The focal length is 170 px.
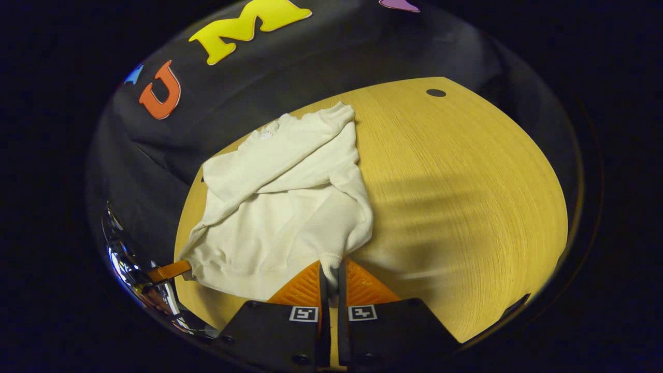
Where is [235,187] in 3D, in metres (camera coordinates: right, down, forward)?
(-0.202, -0.008, 0.306)

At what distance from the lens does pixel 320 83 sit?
1.362 ft

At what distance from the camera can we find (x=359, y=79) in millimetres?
408

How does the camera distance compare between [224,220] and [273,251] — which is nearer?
[273,251]

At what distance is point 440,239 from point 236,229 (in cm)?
31.4

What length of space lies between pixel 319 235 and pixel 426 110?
35.8cm

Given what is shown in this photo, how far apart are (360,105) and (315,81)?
0.621 feet

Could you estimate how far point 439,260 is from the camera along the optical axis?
14.5 cm

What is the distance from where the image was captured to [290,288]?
3.66 inches

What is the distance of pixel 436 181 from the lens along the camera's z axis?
0.651 ft

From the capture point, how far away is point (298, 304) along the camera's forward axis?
0.074 meters

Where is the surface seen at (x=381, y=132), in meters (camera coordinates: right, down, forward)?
(0.094, -0.128, 0.291)

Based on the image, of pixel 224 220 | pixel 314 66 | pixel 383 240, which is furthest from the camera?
pixel 314 66

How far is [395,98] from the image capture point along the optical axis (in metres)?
0.345

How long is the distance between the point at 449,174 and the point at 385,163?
10.1 cm

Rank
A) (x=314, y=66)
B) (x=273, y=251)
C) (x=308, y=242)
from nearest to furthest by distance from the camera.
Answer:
(x=308, y=242) → (x=273, y=251) → (x=314, y=66)

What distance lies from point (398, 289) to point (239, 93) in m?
0.681

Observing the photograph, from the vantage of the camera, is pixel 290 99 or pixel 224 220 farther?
pixel 290 99

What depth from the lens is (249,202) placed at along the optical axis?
28.4 centimetres

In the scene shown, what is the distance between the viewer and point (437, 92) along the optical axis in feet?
1.007

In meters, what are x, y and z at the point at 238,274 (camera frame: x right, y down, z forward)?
(-0.155, 0.156, 0.208)

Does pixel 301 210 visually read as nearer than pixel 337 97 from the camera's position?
Yes

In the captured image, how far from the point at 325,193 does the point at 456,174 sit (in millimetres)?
200
